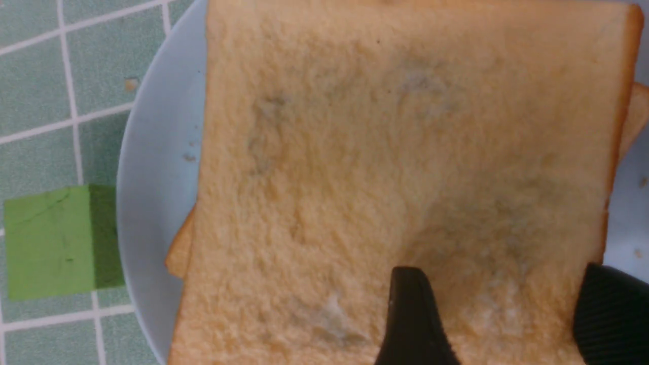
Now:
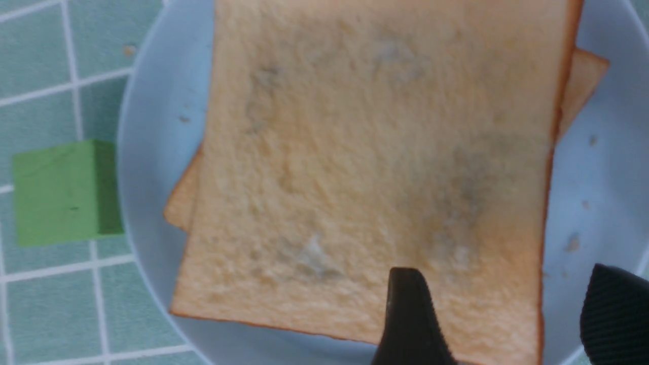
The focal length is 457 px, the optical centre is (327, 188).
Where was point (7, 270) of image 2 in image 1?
[5, 319]
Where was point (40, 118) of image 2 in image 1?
[40, 157]
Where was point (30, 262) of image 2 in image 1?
[28, 311]
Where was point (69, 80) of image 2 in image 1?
[69, 116]
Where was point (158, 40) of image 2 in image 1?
[159, 76]
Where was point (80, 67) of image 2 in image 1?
[80, 102]
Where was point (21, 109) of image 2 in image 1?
[19, 147]
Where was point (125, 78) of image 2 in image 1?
[127, 113]
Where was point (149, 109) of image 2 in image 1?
[150, 149]
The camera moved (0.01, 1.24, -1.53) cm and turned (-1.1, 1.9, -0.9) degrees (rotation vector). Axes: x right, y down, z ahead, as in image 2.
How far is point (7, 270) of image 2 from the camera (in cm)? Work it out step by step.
Same point in image 1: (5, 319)
Lens distortion: small
Without the rotation = (5, 319) rotated by (1.1, -1.9, 0.9) degrees = (-18, 307)
Parallax in y = 307 - 270 = 37 px
Pixels from centre = 307 - 188 = 119 px
Depth = (focal length × move down - pixels from centre × move ahead) / parallax = (457 × 1.24 - 119 × (-1.53)) / 37 = (566.68 - (-182.07)) / 37 = 748.75 / 37 = 20.2 cm
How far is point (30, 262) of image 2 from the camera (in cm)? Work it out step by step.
Same point in image 1: (28, 311)
Lens distortion: small
Without the rotation = (28, 311) rotated by (1.1, -1.9, 0.9) degrees = (6, 299)
Parallax in y = 299 - 262 = 37 px
Pixels from centre = 299 - 188 = 111 px
Depth = (focal length × move down - pixels from centre × move ahead) / parallax = (457 × 1.24 - 111 × (-1.53)) / 37 = (566.68 - (-169.83)) / 37 = 736.51 / 37 = 19.9 cm
